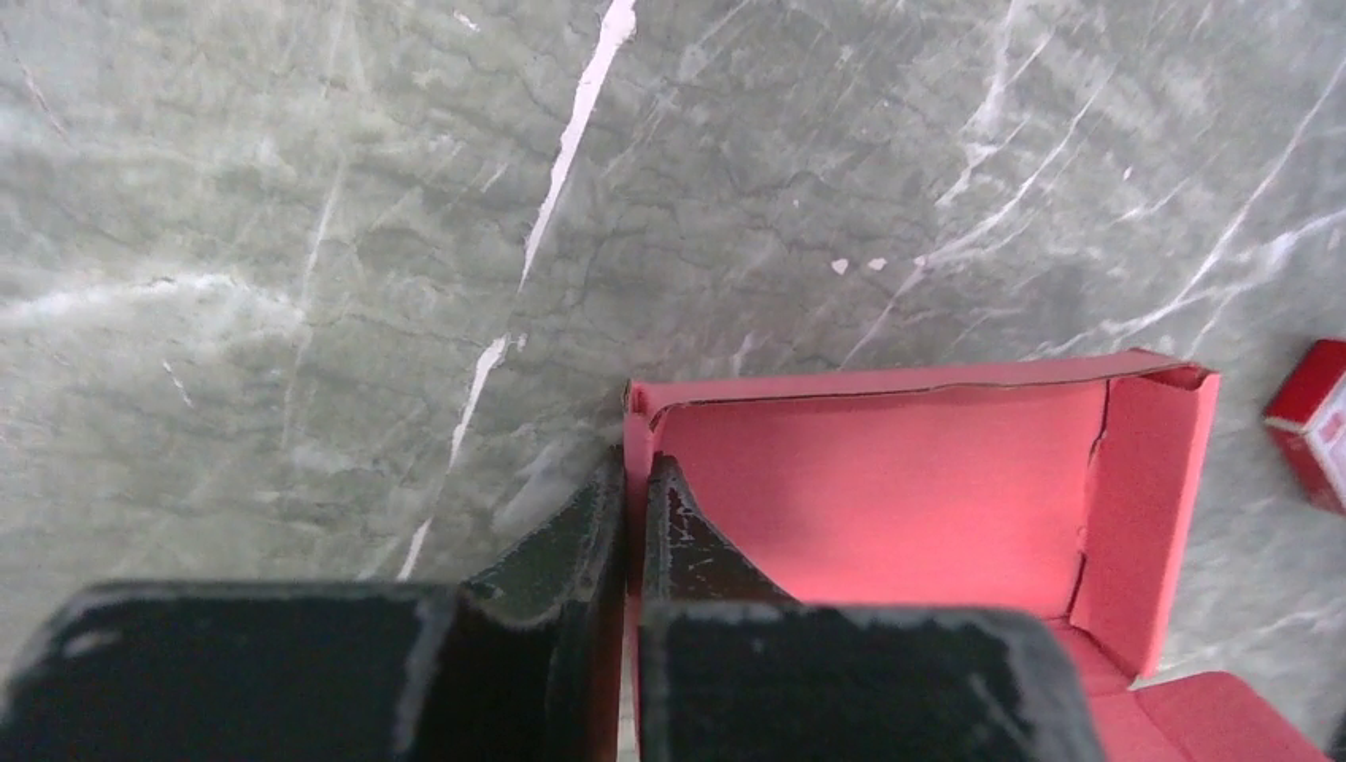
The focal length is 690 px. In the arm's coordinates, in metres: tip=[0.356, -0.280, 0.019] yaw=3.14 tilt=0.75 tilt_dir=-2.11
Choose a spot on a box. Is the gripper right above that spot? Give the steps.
Box: pixel (1305, 411)
Going straight down, the gripper lands at: (630, 454)
Error right in the picture: about 0.247 m
Error up in the picture: about -0.015 m, after correcting for the viewing angle (in raw pixels, the point is above the landing spot)
Picture right, in the arm's axes = (cos(yaw), sin(yaw)) = (cos(3.14), sin(3.14)) = (-1.000, 0.002)
Picture up, in the arm's axes = (-sin(yaw), cos(yaw)) = (-0.002, -1.000)
Move = error right * picture right + error up * picture up = 0.247 * (-1.000, 0.002) + (-0.015) * (-0.002, -1.000) = (-0.247, 0.015) m
New position = tip + move = (0.356, -0.280) + (-0.247, 0.015) = (0.109, -0.265) m
Length of the move = sqrt((-0.247)^2 + 0.015^2) = 0.247 m
Lined up (within 0.02 m)? 0.247 >= 0.02, so no
